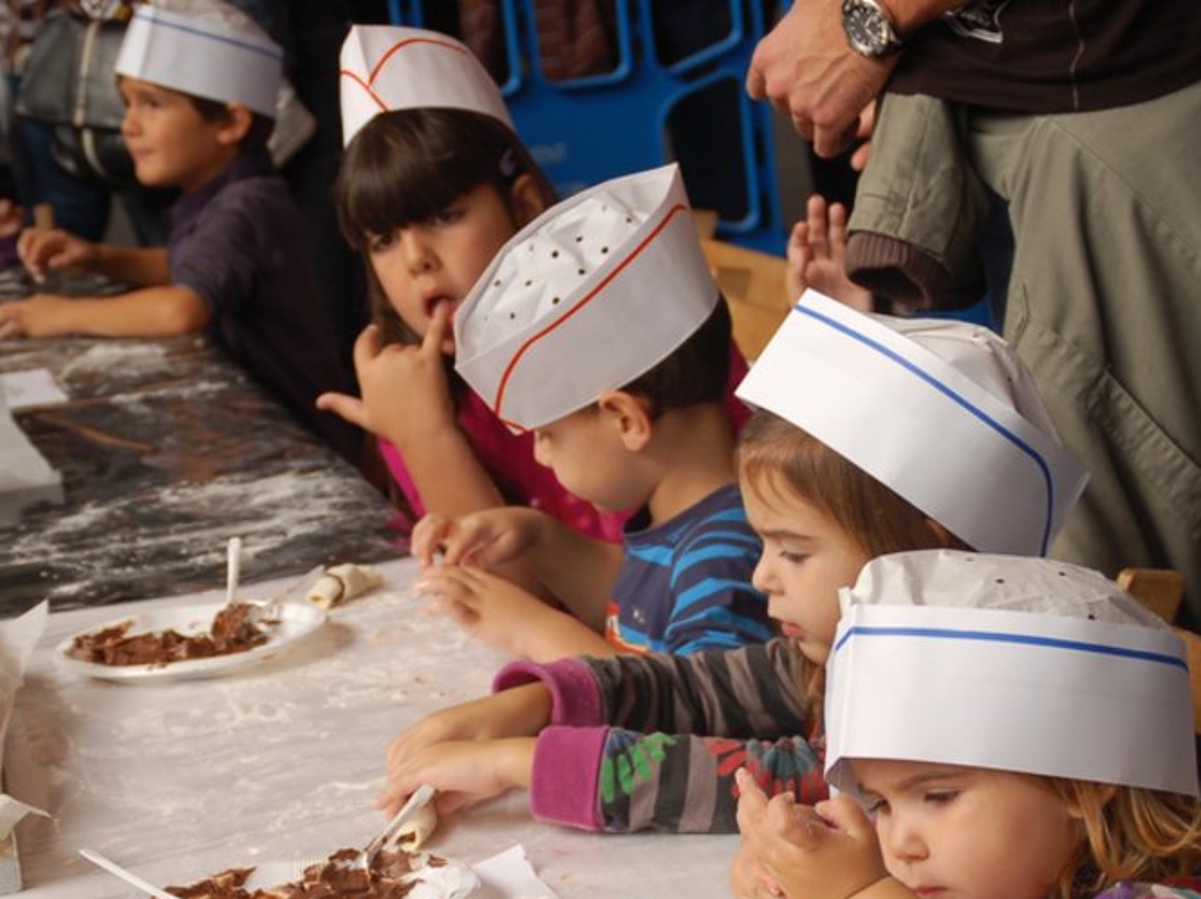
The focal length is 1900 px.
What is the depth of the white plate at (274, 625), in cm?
192.8
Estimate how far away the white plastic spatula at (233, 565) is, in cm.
201.0
